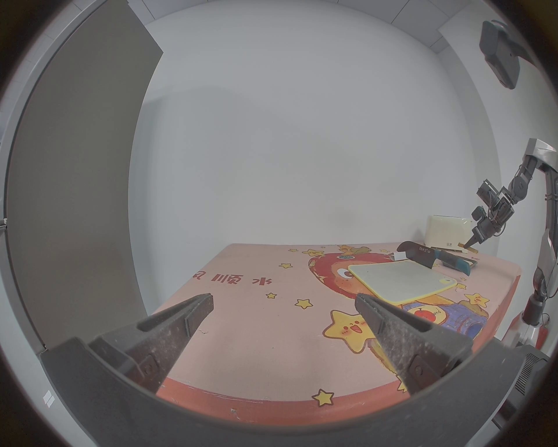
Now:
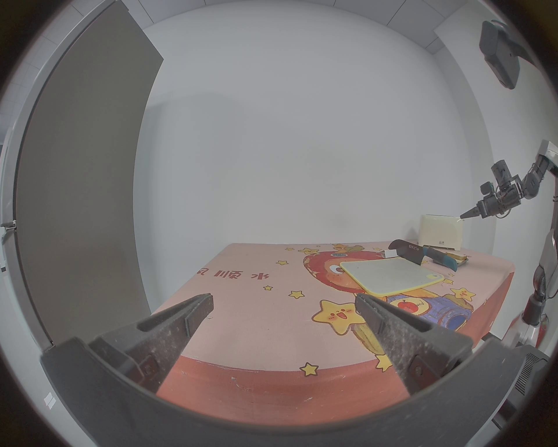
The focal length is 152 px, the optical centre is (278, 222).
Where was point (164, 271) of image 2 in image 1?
[161, 271]
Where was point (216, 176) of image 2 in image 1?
[216, 172]
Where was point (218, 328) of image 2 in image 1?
[215, 345]
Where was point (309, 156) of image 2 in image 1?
[313, 152]
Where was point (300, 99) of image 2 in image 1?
[305, 93]
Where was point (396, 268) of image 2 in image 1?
[407, 272]
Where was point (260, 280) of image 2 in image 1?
[263, 286]
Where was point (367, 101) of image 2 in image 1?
[373, 97]
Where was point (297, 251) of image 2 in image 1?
[301, 253]
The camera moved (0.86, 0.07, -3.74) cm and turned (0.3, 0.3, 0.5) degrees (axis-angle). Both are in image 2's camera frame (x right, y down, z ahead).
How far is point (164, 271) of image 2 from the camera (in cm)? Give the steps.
Same point in image 1: (161, 271)
Lens distortion: too large to triangulate
Depth ≈ 68.0 cm
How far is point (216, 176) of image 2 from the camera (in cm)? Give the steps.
Same point in image 1: (216, 172)
Lens distortion: small
Corrected for the turn = (216, 172) rotated by (-0.3, -0.3, -0.5) degrees = (215, 173)
Shift in y = 173 − 176 = -3 px, too small to triangulate
Depth ≈ 65.8 cm
